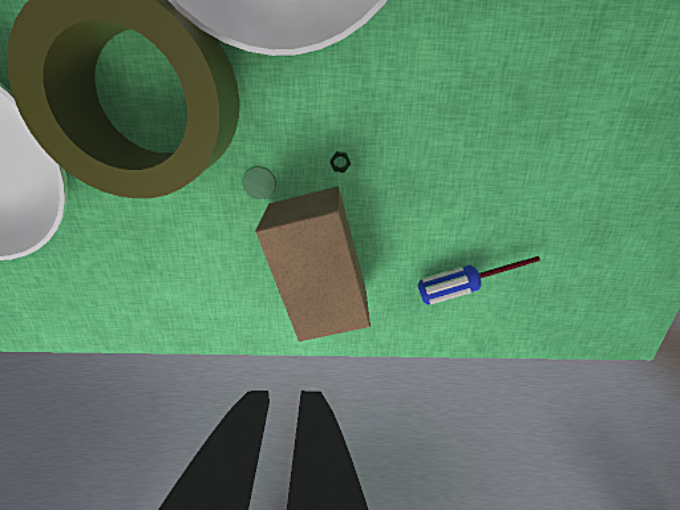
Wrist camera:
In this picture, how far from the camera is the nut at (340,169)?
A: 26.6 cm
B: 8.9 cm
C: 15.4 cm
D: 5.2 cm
A
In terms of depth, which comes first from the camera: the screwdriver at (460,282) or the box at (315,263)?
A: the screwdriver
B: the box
B
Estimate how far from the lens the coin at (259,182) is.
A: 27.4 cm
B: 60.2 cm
A
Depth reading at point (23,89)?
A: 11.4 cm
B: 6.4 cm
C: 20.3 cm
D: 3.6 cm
C
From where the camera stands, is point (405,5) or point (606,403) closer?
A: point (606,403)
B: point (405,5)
B
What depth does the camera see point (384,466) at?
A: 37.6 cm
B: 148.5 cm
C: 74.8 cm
B
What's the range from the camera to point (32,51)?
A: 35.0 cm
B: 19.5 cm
B
